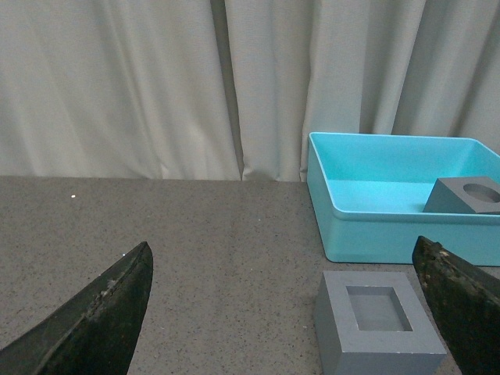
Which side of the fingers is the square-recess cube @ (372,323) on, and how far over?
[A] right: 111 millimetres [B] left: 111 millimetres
A

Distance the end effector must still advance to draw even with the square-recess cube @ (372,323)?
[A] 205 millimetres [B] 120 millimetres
B

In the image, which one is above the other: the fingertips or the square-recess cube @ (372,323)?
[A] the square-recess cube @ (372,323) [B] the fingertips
B

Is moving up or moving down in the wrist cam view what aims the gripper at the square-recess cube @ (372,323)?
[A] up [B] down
B

